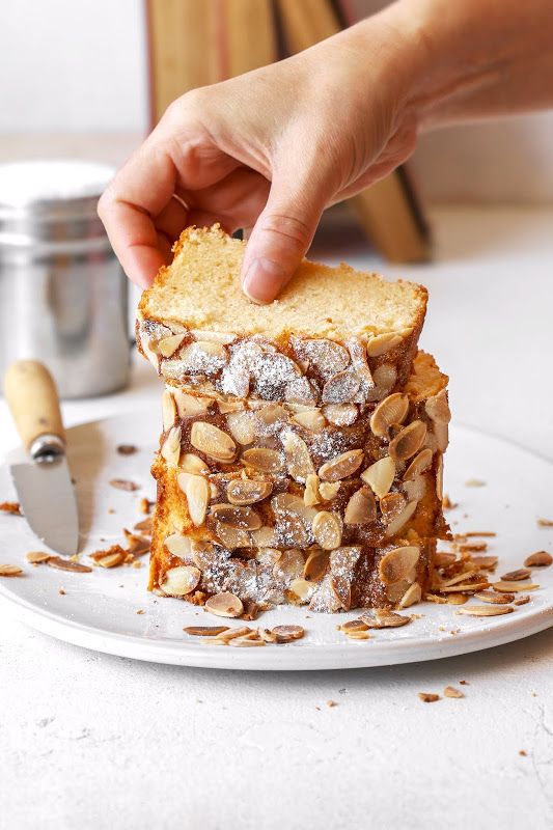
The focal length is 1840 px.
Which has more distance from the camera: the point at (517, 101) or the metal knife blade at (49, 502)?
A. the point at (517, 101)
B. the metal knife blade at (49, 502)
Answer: A
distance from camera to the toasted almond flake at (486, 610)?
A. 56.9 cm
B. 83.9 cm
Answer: A
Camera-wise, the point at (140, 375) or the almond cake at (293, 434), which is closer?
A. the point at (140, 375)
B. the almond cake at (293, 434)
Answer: B
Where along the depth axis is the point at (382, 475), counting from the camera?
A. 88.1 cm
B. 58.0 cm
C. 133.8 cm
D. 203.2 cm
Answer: B
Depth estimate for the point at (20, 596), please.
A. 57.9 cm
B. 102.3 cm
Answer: A
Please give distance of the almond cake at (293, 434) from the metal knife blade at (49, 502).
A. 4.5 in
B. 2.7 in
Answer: A
